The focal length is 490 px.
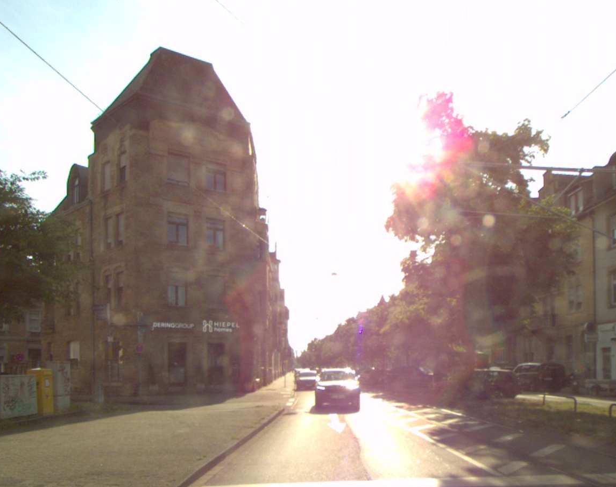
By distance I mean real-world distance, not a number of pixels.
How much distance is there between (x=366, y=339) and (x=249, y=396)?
18949mm

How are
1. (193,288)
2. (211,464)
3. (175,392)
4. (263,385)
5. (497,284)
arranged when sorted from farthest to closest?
(263,385) > (193,288) > (175,392) > (497,284) > (211,464)

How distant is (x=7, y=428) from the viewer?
1120 cm

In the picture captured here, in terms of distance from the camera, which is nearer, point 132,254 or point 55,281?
point 55,281

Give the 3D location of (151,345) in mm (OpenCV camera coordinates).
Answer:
(-8741, 5795, 28111)

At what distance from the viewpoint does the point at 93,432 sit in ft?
37.0

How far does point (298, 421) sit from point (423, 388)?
1810cm

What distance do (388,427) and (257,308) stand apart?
20.5m

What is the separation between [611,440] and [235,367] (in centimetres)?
2375

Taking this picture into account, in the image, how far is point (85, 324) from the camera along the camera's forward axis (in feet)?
105

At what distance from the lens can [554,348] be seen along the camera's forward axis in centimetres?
3446

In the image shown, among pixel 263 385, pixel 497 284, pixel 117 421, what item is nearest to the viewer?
pixel 117 421

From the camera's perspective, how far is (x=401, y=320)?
29.1 metres

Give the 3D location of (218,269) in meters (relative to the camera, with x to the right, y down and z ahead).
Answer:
(-5.32, 1.73, 30.96)

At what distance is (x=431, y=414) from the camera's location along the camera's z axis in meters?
16.3

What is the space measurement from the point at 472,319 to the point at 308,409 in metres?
7.53

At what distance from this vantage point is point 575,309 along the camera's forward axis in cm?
3248

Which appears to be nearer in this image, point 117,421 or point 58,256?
point 117,421

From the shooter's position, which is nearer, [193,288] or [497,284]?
[497,284]

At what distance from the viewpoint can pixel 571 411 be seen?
14.5 meters

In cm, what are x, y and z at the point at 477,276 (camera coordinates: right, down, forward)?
(679, 127, 1920)

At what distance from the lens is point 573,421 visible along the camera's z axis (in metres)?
11.9

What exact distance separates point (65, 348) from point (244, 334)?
13318 millimetres
